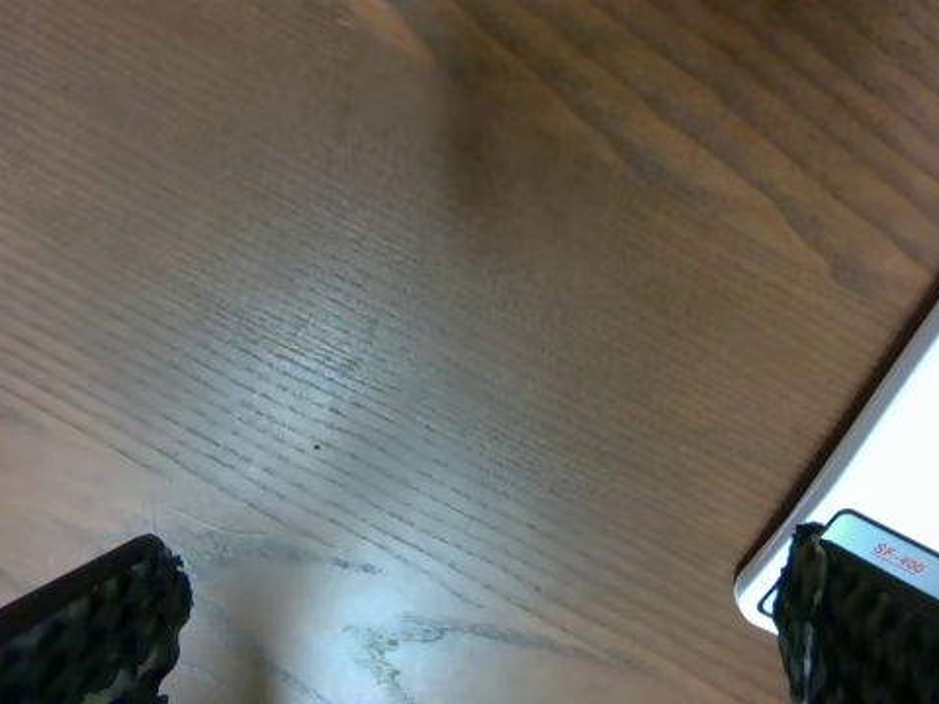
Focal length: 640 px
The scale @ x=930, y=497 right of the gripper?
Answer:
Yes.
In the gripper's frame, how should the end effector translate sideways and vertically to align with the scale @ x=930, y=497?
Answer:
Move 16.3 cm right and 7.6 cm down.
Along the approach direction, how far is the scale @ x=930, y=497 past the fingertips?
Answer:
Roughly 11.3 cm ahead of the tips.
